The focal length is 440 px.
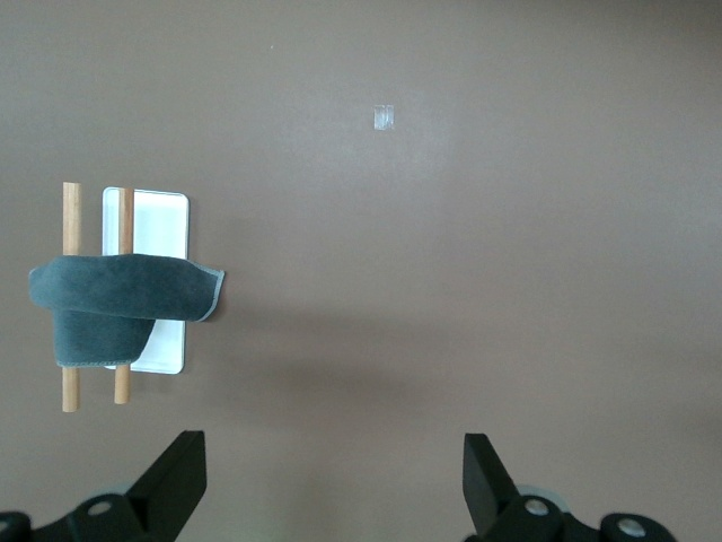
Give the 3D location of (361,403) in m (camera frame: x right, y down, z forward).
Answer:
(-0.004, 0.176, 0.603)

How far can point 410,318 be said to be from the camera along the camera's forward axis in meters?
0.587

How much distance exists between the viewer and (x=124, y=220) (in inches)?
18.09

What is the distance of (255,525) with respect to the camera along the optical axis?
0.628 metres

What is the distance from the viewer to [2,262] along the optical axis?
56.6cm

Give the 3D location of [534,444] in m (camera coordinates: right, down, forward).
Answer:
(0.241, 0.239, 0.618)

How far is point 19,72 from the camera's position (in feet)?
1.742

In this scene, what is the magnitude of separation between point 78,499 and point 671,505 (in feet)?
2.814

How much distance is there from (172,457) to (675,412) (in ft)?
2.330

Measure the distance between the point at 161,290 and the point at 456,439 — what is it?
0.434 m

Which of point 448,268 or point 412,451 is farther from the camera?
point 412,451

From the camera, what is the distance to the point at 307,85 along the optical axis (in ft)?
1.771

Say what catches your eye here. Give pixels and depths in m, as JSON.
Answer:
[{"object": "cloth", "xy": [119, 299], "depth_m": 0.450}]

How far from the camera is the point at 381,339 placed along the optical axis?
590 mm

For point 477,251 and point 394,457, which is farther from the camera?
point 394,457

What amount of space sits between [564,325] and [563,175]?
0.658 feet

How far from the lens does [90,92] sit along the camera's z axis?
1.758 ft
